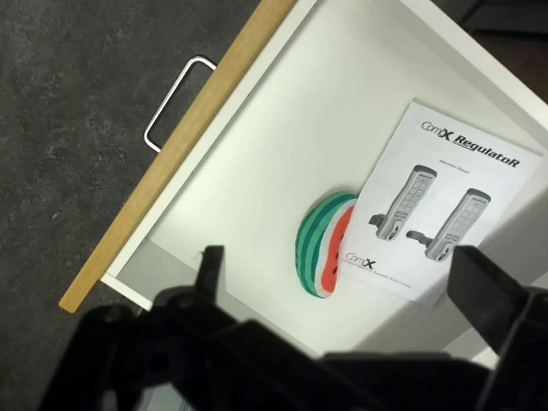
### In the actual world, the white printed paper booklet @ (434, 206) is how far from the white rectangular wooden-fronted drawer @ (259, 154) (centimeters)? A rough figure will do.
20 centimeters

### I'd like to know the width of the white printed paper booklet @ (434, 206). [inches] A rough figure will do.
6 inches

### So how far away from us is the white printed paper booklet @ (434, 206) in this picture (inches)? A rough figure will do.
18 inches

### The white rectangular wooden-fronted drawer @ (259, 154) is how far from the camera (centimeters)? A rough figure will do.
47 centimeters

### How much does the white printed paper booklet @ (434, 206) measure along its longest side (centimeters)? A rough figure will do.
21 centimeters

